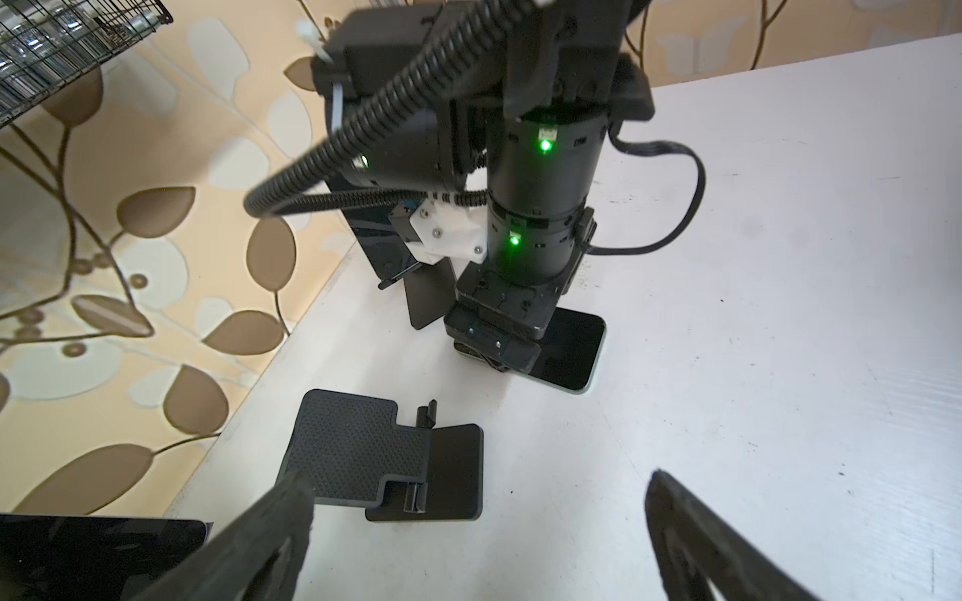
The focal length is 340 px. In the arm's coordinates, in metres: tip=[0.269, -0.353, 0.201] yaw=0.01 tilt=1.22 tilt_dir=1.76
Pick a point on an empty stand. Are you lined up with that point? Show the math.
Empty stand: pixel (364, 459)
Spot straight below the gripper: (596, 559)
Error right in the image ~ -0.131 m
Error up in the image ~ 0.052 m
Image right, in the arm's axes = (cos(yaw), sin(yaw)) = (cos(0.01), sin(0.01)) = (1.000, 0.010)
Image up, in the arm's axes = (-sin(yaw), cos(yaw)) = (-0.010, 1.000)
Move = error right * image right + error up * image up = -0.131 * (1.000, 0.010) + 0.052 * (-0.010, 1.000) = (-0.132, 0.051) m
New position = tip + move = (0.269, -0.353) + (-0.132, 0.051) = (0.137, -0.302) m
Length of the move = sqrt((-0.132)**2 + 0.051**2) = 0.142 m
Lined up (within 0.02 m)? 0.142 >= 0.02, so no
